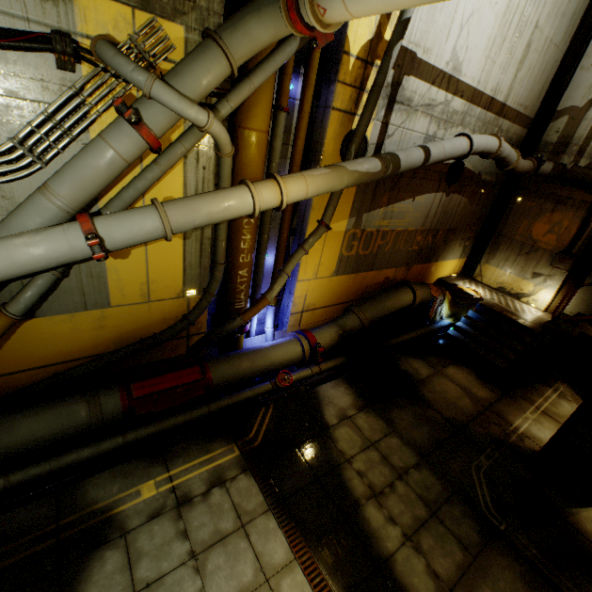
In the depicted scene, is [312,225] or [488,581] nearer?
[488,581]

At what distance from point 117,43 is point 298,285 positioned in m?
5.77

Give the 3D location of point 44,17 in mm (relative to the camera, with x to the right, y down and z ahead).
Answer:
(-2981, -3308, 3558)

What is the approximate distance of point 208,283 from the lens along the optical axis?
6.42 m

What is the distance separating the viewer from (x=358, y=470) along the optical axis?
19.1 ft

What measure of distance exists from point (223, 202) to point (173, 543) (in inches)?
198

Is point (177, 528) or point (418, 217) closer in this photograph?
point (177, 528)

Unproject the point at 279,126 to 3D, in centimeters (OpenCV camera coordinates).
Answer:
(-33, -329, 582)

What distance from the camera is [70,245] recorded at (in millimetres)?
3780

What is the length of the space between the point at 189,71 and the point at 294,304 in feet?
18.6

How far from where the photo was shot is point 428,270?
1199 cm

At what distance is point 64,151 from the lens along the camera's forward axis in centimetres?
423

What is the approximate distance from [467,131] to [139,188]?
371 inches

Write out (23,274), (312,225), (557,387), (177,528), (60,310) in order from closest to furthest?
(23,274)
(177,528)
(60,310)
(312,225)
(557,387)

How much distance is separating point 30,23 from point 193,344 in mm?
5705

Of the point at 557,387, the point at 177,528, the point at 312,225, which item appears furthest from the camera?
the point at 557,387

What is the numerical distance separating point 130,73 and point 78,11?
1.00 m

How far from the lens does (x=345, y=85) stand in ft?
20.1

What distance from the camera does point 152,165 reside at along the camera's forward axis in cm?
461

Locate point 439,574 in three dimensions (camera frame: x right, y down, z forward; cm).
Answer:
(217, 422, 459)

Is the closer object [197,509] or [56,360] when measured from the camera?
[197,509]

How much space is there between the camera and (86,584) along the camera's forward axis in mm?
3831

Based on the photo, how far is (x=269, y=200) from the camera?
5.04 metres
